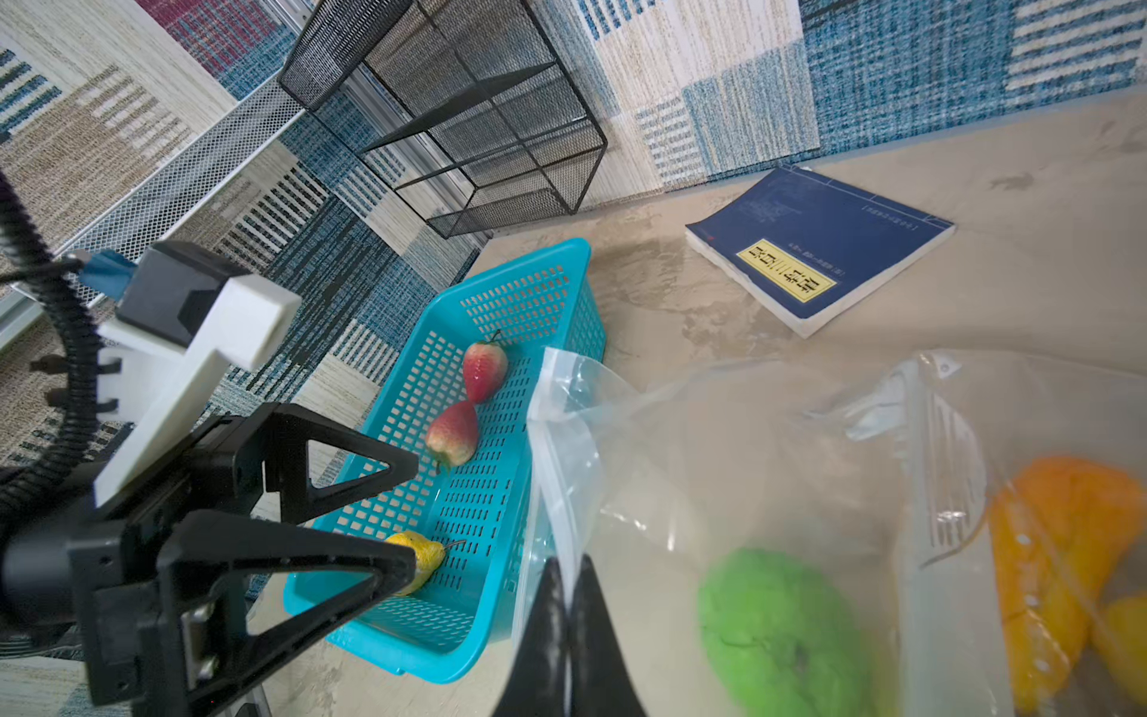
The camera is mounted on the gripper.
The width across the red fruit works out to 5.9 centimetres.
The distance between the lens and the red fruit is 45.8 centimetres.
